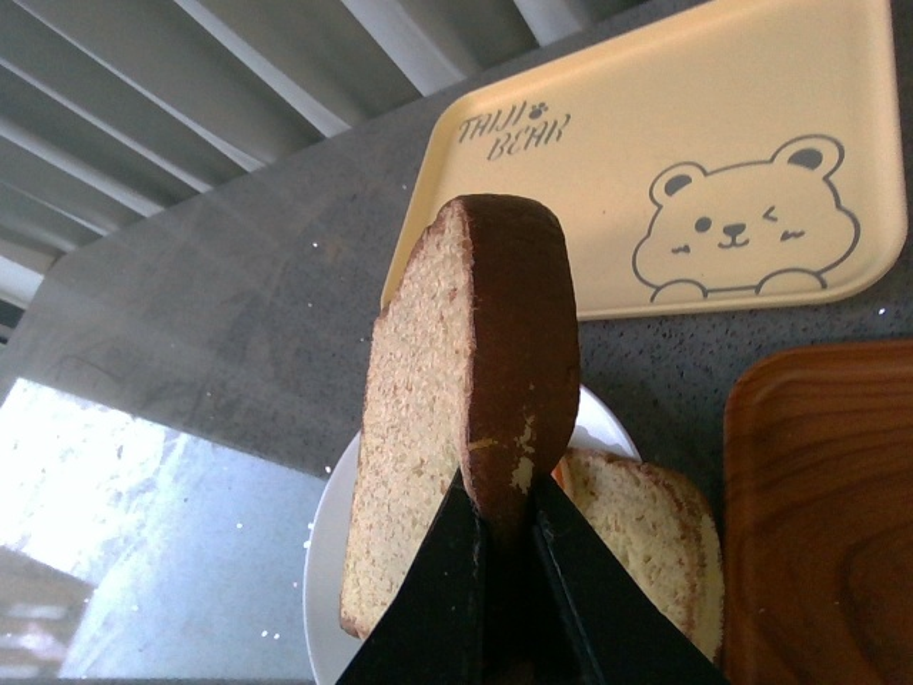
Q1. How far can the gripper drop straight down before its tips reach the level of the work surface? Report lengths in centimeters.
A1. 17.9 centimetres

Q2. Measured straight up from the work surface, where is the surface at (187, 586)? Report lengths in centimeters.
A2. 0.0 centimetres

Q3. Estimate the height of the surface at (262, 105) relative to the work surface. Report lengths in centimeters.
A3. 5.5 centimetres

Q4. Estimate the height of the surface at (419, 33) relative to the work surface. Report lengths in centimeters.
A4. 5.5 centimetres

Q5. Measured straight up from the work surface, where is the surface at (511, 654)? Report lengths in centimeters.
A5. 18.5 centimetres

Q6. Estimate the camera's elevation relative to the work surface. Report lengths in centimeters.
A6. 26.5 centimetres

